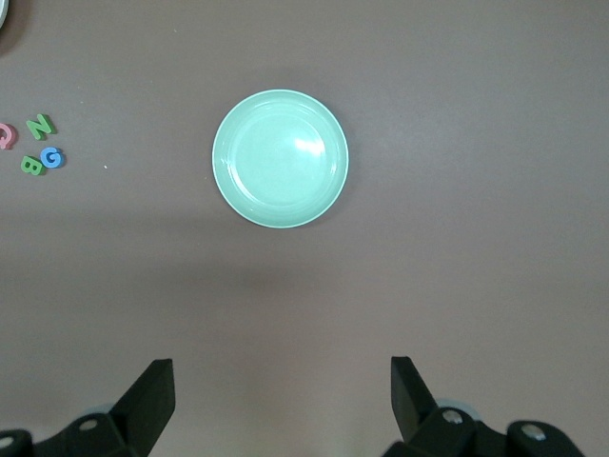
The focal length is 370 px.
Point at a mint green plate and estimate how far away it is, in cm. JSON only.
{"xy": [280, 156], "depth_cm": 55.4}
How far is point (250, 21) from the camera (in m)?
0.528
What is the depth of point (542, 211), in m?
0.552
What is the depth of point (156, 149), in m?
0.564
